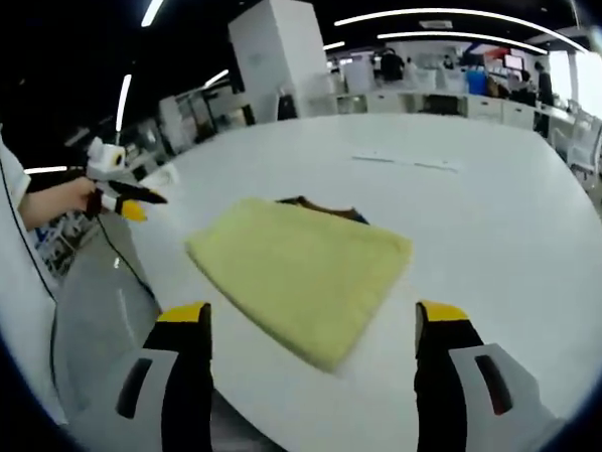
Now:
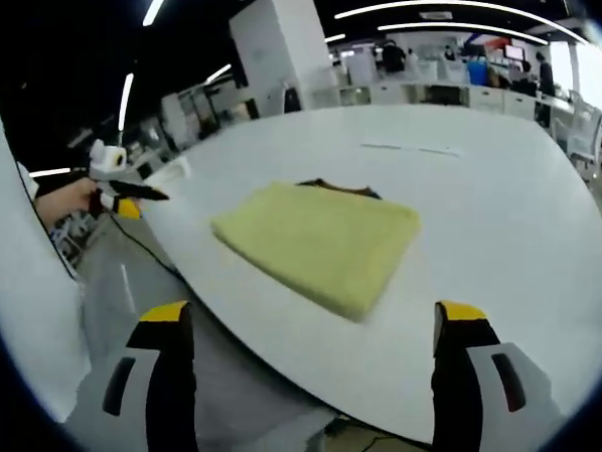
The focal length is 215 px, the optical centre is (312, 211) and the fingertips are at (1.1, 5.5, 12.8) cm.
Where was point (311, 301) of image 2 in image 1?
[280, 344]
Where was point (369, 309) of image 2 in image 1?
[345, 358]
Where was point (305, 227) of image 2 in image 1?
[280, 253]
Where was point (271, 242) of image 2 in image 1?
[242, 268]
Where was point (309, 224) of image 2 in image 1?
[285, 251]
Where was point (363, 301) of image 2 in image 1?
[337, 349]
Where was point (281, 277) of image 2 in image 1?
[249, 313]
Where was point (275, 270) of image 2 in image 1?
[243, 303]
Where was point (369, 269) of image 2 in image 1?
[347, 311]
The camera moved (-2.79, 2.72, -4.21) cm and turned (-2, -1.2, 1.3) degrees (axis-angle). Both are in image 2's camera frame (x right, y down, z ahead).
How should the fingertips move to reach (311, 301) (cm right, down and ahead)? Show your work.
In image 1: (280, 344)
Lens distortion: too large to triangulate
Estimated depth ≈ 25.3 cm
Right of the camera ≈ -0.1 cm
Down from the camera ≈ 11.3 cm
From the fingertips = (right, down, depth) - fingertips = (-0.1, 11.3, 25.3) - (1.1, 5.5, 12.8) = (-1.2, 5.8, 12.5) cm
Between the fingers? no
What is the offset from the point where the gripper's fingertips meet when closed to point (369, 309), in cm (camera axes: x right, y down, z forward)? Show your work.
In image 1: (345, 358)
Lens distortion: too large to triangulate
Estimated depth ≈ 22.2 cm
Right of the camera ≈ 6.6 cm
Down from the camera ≈ 11.2 cm
From the fingertips = (right, down, depth) - fingertips = (6.6, 11.2, 22.2) - (1.1, 5.5, 12.8) = (5.5, 5.7, 9.4) cm
Between the fingers? no
